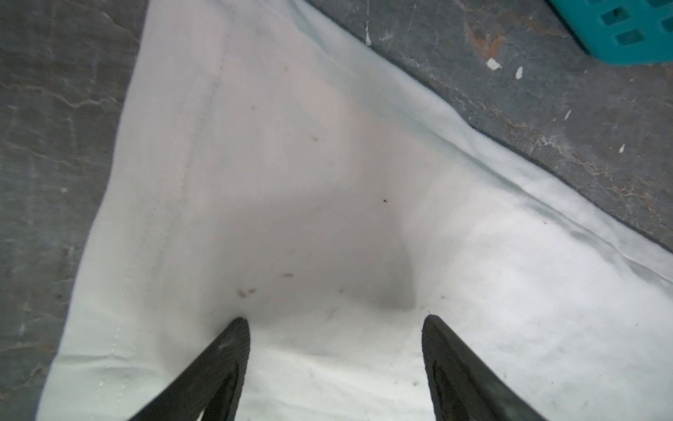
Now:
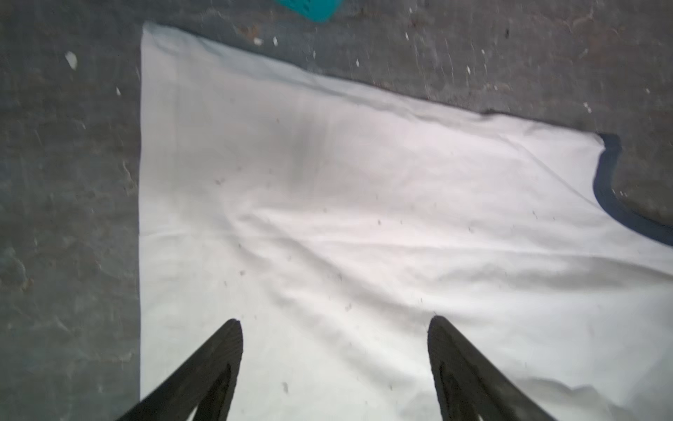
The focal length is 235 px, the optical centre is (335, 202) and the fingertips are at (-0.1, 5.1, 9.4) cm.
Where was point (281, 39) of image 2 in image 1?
[529, 72]
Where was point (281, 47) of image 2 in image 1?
[524, 87]
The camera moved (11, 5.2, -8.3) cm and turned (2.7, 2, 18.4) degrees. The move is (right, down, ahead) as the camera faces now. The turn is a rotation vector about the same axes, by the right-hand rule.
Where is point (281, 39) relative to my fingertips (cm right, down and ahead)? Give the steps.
In image 1: (529, 72)
Lens distortion: small
With the camera's turn undone = (529, 72) rotated by (-2.7, -2, -18.4) degrees = (464, 39)
Shift in x = 464 - 281 = 183 px
Pixels from centre = 464 - 335 = 129 px
Depth = (focal length * move right - pixels from centre * move ahead) / shift = (235 * 11 - 129 * (-8.3)) / 183 = (2585 - (-1070.7)) / 183 = 3655.7 / 183 = 20.0 cm
Right of the camera ≈ -4.6 cm
Down from the camera ≈ -13.0 cm
Offset = (right, down, depth) - fingertips = (-4.6, -13.0, 20.0) - (-0.1, 5.1, 9.4) = (-4.5, -18.1, 10.6) cm
Would the fingertips close on that exact spot? no
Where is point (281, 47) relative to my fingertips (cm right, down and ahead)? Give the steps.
In image 1: (524, 87)
Lens distortion: small
With the camera's turn undone = (524, 87) rotated by (-2.7, -2, -18.4) degrees = (465, 53)
Shift in x = 465 - 281 = 184 px
Pixels from centre = 465 - 335 = 130 px
Depth = (focal length * move right - pixels from centre * move ahead) / shift = (235 * 11 - 130 * (-8.3)) / 184 = (2585 - (-1079)) / 184 = 3664 / 184 = 19.9 cm
Right of the camera ≈ -4.6 cm
Down from the camera ≈ -12.2 cm
Offset = (right, down, depth) - fingertips = (-4.6, -12.2, 19.9) - (-0.1, 5.1, 9.4) = (-4.5, -17.3, 10.5) cm
Would the fingertips close on that exact spot? no
